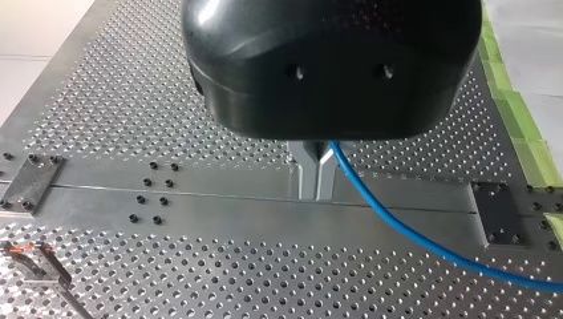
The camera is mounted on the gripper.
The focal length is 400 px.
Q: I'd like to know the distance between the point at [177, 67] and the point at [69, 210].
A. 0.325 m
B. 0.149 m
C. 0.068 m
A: A
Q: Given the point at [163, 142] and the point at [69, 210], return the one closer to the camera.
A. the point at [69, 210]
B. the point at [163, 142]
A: A
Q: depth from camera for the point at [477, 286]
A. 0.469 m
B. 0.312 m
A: A
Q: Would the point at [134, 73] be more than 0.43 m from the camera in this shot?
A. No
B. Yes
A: B
